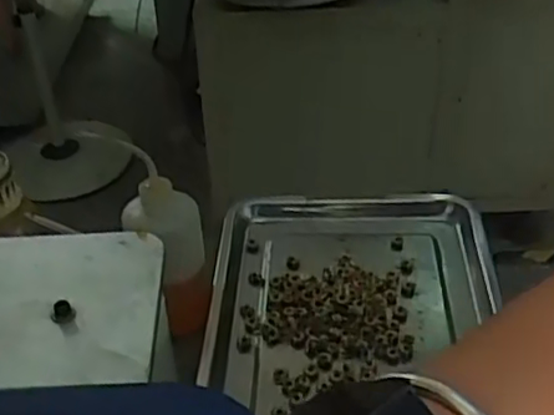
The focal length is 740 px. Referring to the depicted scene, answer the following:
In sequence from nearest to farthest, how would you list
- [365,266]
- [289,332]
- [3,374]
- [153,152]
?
[3,374]
[289,332]
[365,266]
[153,152]

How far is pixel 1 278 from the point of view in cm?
41.9

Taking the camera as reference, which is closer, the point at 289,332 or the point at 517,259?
the point at 289,332

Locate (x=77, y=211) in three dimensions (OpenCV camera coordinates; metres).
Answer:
(-0.541, 0.010, 1.999)

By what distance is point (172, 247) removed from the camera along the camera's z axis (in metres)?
0.72

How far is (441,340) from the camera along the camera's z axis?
72.6 cm

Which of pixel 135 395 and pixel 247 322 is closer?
pixel 135 395

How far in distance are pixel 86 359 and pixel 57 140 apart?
73.80 inches

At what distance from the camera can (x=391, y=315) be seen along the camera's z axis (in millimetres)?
739

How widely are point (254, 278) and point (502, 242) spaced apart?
1.04 m

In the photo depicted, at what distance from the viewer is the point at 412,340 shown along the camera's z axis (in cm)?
71.6

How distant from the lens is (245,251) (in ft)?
2.77

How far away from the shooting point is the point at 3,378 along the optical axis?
0.35 m

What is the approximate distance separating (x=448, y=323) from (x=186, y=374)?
269 mm

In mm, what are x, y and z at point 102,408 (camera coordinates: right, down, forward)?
(-71, 82, 297)

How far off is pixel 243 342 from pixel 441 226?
27.6 cm

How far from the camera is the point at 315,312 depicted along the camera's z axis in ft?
2.40

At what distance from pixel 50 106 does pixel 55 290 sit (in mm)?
1821

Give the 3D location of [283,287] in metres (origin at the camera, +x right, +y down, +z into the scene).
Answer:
(0.007, 0.085, 0.781)

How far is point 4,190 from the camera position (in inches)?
24.12

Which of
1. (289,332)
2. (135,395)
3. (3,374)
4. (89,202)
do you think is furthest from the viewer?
(89,202)

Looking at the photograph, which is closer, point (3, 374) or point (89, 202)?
point (3, 374)

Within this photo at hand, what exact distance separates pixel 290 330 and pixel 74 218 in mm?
1397
